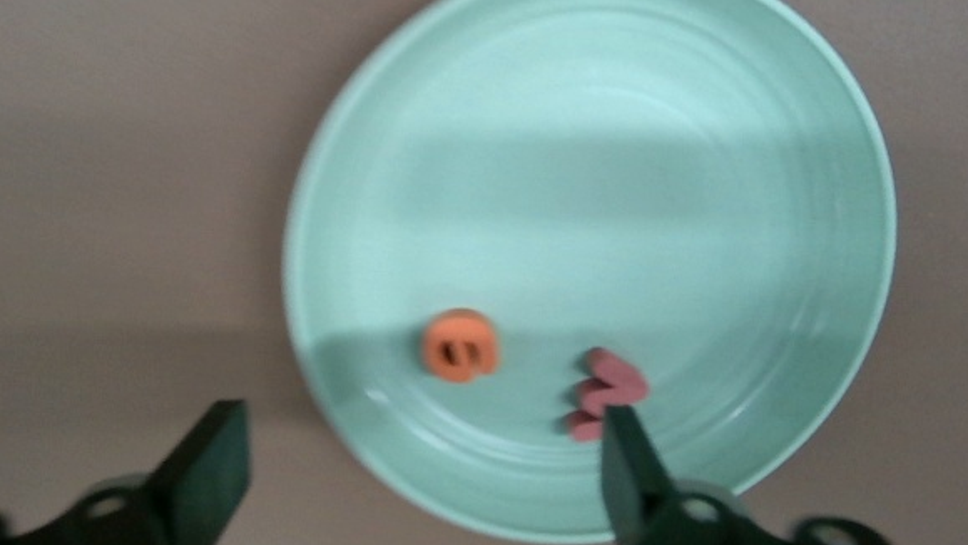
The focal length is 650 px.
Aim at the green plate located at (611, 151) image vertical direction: Up
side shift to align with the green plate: 6 cm right
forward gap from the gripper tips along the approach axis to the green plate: 6 cm
